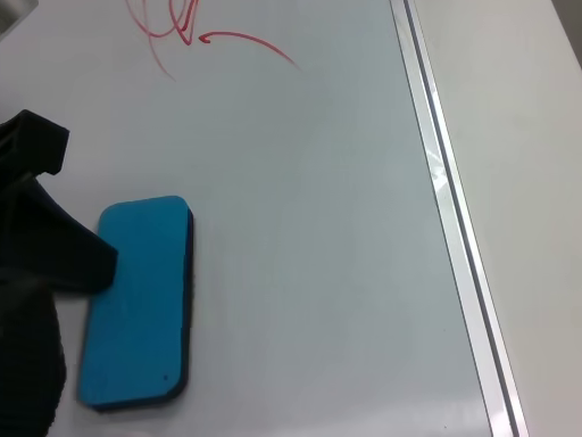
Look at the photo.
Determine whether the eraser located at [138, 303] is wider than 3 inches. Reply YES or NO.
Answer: NO
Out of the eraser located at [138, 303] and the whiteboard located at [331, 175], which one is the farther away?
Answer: the whiteboard
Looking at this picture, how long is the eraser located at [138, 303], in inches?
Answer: 4.9 inches
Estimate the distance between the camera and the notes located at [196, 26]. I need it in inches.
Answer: 20.9 inches
